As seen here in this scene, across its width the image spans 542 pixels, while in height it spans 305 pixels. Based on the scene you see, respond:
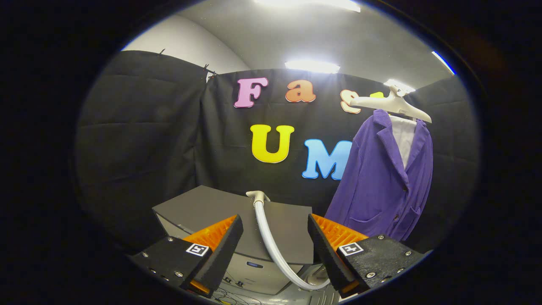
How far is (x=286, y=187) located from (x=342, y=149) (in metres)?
0.517

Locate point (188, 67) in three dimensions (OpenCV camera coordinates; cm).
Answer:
(-70.7, -84.8, 71.8)

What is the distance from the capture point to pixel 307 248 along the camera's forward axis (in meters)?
0.274

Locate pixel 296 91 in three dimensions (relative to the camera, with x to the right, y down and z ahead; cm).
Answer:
(16.6, -59.2, 95.2)

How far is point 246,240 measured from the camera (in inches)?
11.73

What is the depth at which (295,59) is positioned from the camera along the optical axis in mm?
2245

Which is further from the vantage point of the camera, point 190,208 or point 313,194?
point 313,194

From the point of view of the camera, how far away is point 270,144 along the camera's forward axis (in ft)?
3.298

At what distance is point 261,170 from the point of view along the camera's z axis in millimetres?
1019

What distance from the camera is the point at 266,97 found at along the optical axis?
3.207 ft

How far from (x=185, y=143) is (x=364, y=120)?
4.426ft

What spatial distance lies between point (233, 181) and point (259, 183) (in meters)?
0.207

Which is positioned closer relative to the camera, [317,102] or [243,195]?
[317,102]

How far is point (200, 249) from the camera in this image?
0.203ft

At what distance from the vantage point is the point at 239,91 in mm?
961

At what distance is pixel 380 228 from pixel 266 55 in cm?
320.0

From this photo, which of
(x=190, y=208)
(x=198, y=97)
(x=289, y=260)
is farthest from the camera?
(x=198, y=97)
